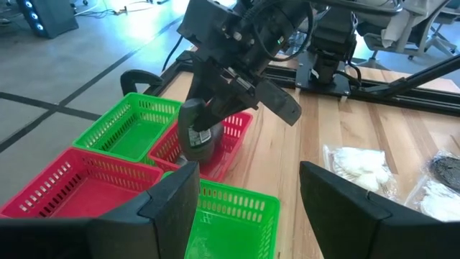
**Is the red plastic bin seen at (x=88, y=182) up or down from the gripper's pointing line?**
Down.

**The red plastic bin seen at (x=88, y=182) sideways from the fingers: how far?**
Left 0.229 meters.

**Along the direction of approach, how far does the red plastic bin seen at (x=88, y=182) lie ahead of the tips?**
Around 0.208 meters.

